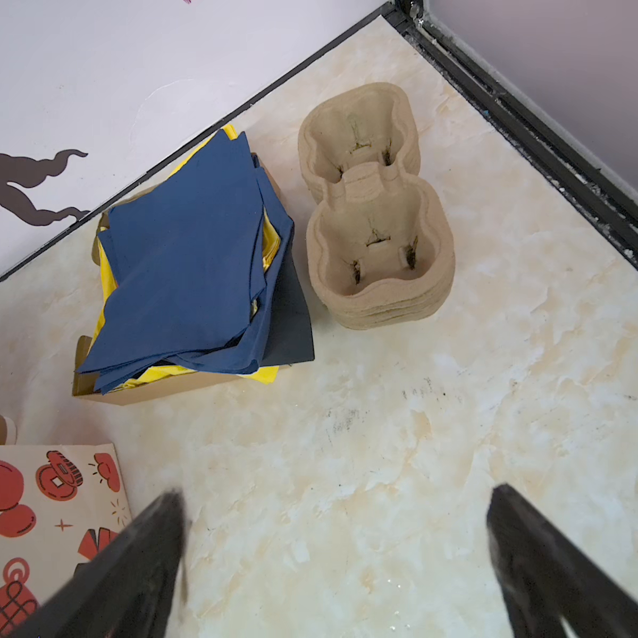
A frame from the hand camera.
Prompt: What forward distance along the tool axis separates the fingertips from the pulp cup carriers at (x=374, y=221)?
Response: 9.4 inches

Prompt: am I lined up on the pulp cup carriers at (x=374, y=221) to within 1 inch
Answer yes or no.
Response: No

